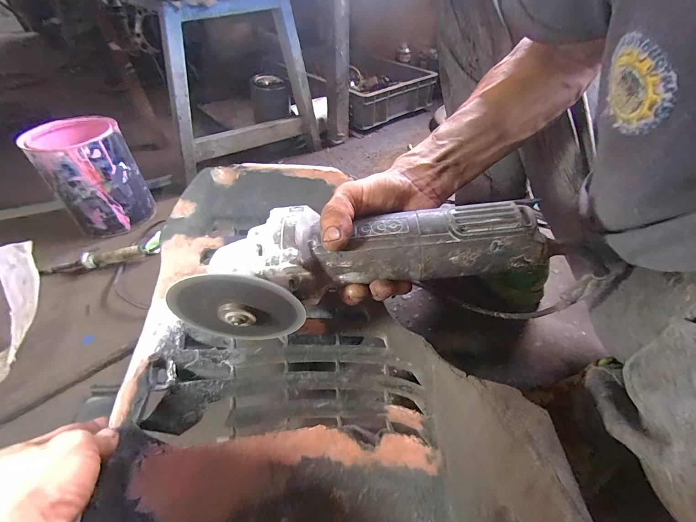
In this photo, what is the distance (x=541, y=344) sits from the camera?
0.523 m

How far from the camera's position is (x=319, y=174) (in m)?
0.342

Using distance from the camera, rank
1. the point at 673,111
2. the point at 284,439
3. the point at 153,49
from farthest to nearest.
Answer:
the point at 153,49 → the point at 284,439 → the point at 673,111

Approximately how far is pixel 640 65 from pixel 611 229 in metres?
0.121

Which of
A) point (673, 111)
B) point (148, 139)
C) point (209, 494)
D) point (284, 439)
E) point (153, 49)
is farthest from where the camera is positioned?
point (153, 49)

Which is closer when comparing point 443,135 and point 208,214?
point 443,135

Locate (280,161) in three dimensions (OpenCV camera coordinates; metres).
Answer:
(-0.196, -0.289, 0.943)

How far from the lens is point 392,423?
35.1 centimetres

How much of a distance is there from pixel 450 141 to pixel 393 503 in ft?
1.179

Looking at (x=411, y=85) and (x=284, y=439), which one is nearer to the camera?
(x=284, y=439)

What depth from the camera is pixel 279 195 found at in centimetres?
34.3

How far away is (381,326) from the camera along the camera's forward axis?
1.132 ft

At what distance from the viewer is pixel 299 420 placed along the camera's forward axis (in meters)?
0.346

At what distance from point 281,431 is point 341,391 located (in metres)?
0.074

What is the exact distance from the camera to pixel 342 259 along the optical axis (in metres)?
0.247

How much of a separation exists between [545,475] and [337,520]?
0.238 metres

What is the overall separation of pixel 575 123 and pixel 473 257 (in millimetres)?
259

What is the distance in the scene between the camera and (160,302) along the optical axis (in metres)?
0.311

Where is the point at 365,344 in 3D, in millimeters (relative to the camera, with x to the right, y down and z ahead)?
(19, 92, 355)

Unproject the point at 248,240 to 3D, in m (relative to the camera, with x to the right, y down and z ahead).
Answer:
(-0.080, -0.016, 0.261)

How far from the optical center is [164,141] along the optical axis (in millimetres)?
1036

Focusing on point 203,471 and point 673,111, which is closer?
point 673,111

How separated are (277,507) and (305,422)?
7.9 centimetres
